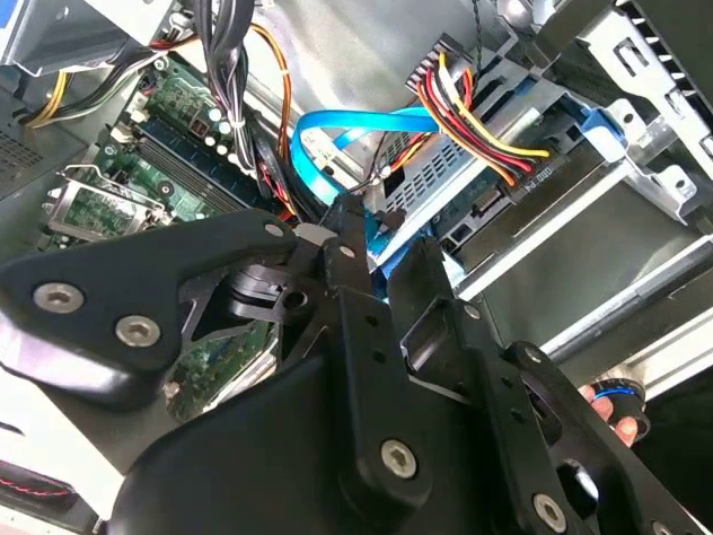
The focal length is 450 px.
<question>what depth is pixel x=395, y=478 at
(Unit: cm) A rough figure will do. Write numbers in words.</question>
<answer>Six centimetres.</answer>
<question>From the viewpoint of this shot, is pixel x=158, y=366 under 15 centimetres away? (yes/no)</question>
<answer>Yes.</answer>
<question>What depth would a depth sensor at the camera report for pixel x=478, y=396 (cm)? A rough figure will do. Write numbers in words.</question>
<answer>Nine centimetres.</answer>
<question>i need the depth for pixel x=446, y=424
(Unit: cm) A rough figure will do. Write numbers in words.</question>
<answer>Eight centimetres.</answer>
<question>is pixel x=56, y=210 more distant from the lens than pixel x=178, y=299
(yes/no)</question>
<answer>Yes.</answer>
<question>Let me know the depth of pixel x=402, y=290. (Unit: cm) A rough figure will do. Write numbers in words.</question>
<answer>Fourteen centimetres.</answer>
